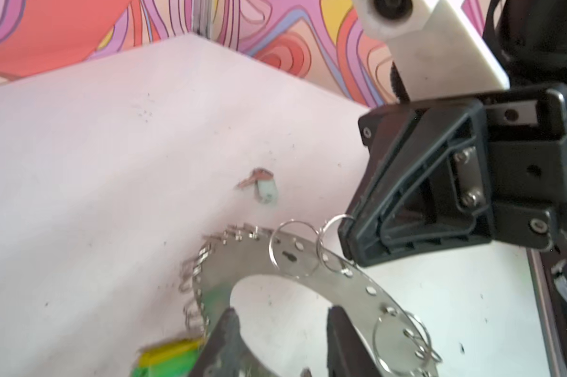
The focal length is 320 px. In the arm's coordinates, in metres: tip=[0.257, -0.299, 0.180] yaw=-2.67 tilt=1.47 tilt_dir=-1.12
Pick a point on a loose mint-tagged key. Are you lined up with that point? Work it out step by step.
Loose mint-tagged key: pixel (262, 185)
Where the gripper would land if it went straight down: below the image
Offset right in the image ≈ 0.006 m
Offset up in the image ≈ 0.251 m
Image right, in the arm's axes = (cos(yaw), sin(yaw)) = (cos(-2.67), sin(-2.67)) = (-0.891, -0.454)
Image up, in the arm's axes = (-sin(yaw), cos(yaw)) = (0.454, -0.891)
Move = offset right * image right + offset up * image up = 0.006 * (-0.891, -0.454) + 0.251 * (0.454, -0.891) = (0.109, -0.226) m
Target = tip + move = (0.257, -0.299) + (0.109, -0.226) = (0.366, -0.525) m
Distance to move = sqrt(0.109^2 + (-0.226)^2) = 0.251 m
Lined up (within 0.02 m)? 0.251 >= 0.02, so no
